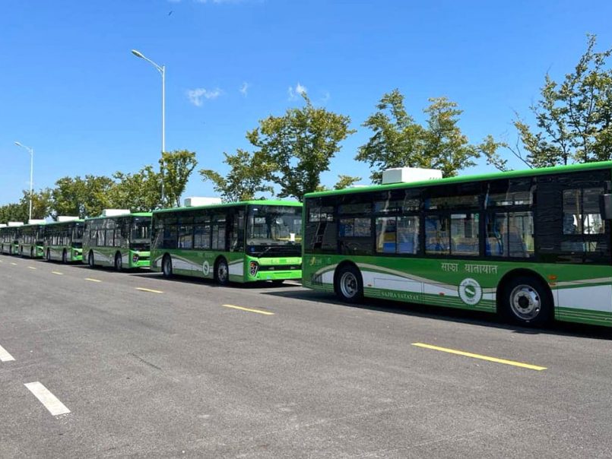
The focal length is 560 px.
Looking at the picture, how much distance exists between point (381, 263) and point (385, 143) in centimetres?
1379

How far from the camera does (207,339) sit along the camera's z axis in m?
8.79

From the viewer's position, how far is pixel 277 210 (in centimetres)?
1864

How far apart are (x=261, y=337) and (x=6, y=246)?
57.4m

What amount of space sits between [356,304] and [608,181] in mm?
6678

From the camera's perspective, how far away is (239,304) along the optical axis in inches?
537

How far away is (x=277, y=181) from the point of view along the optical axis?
1060 inches

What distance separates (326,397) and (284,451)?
1.49 m

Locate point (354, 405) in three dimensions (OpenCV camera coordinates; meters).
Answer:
(0.45, 1.64, 5.29)

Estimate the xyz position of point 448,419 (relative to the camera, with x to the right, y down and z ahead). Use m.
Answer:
(1.22, 1.63, 4.87)

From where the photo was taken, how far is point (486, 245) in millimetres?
10963

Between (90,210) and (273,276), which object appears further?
(90,210)

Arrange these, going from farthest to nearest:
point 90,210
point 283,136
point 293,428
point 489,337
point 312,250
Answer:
point 90,210 → point 283,136 → point 312,250 → point 489,337 → point 293,428

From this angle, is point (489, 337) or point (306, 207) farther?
point (306, 207)

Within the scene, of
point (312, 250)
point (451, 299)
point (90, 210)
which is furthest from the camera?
point (90, 210)

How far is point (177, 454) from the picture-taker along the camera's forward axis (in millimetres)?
4082

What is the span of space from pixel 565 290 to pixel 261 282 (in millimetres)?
13171

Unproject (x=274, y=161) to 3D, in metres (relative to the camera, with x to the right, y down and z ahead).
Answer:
(-1.48, -3.21, 26.61)

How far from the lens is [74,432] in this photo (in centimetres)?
456

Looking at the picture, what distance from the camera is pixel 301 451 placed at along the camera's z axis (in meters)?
4.14

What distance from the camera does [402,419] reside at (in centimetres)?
487

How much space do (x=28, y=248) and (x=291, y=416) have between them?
162 feet

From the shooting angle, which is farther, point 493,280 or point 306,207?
point 306,207
